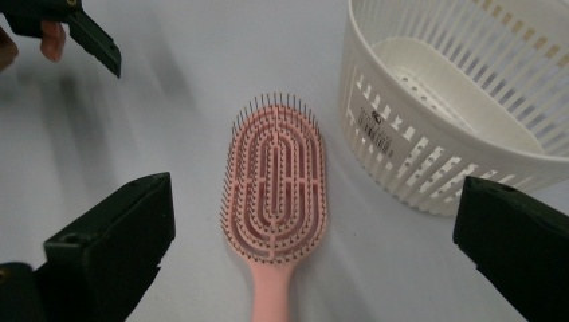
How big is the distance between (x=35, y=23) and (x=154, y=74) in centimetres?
9.3

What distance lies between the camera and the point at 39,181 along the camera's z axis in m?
0.229

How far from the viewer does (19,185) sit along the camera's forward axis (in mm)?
228

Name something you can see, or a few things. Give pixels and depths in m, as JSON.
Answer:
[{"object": "hairbrush", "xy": [278, 176], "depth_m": 0.209}, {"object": "basket", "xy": [431, 134], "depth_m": 0.132}]

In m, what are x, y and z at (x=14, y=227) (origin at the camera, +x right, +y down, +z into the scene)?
(-0.199, 0.049, 0.214)

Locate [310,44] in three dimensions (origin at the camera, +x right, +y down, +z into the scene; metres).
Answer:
(0.026, -0.114, 0.285)

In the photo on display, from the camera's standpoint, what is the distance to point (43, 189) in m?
0.226

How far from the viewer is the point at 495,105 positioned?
20.6 centimetres

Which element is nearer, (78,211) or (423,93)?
(78,211)

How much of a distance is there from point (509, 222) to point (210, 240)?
17.5cm

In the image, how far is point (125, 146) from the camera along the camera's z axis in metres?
0.241

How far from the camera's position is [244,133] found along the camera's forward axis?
22.8 cm

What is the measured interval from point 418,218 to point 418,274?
0.038m

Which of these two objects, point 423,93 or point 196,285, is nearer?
point 196,285

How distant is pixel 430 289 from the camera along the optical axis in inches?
7.27

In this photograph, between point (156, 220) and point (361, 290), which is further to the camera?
point (361, 290)

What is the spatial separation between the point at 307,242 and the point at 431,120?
10.5 cm

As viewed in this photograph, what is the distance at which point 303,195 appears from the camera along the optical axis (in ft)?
0.679
